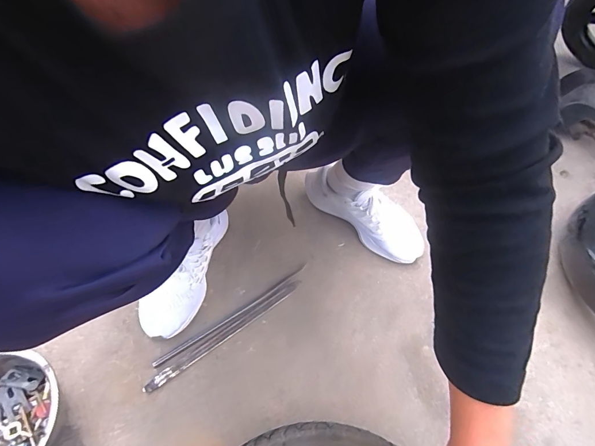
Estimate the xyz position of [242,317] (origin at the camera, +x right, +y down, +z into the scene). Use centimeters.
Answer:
(-9.2, 16.1, 58.6)

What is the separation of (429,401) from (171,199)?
497mm

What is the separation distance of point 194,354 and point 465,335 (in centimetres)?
43.1

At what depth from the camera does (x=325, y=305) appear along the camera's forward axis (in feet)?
1.984

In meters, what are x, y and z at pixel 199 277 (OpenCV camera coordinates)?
(-0.161, 0.091, 0.575)

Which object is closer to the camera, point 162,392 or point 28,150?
point 28,150

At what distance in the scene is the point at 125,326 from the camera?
1.898 ft

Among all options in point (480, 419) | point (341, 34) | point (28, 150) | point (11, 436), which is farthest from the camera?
point (11, 436)

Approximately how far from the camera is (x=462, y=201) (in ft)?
0.740

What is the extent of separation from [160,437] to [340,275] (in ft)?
1.220

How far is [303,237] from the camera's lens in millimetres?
674

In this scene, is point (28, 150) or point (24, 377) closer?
point (28, 150)

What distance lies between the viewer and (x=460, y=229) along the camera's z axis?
23.7cm

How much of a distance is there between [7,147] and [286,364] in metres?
0.469

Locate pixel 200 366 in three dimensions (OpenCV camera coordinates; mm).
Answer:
(-150, 226, 543)

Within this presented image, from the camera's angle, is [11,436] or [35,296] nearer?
[35,296]

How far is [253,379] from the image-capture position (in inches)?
21.23

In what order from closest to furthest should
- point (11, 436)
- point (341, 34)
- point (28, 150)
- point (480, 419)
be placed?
point (28, 150) → point (341, 34) → point (480, 419) → point (11, 436)

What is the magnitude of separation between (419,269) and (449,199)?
0.446m

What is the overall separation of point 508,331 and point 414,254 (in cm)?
39.8

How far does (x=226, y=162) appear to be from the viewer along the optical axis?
245mm

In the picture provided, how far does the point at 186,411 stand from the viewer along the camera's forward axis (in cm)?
51.1

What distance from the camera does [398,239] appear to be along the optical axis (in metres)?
0.618
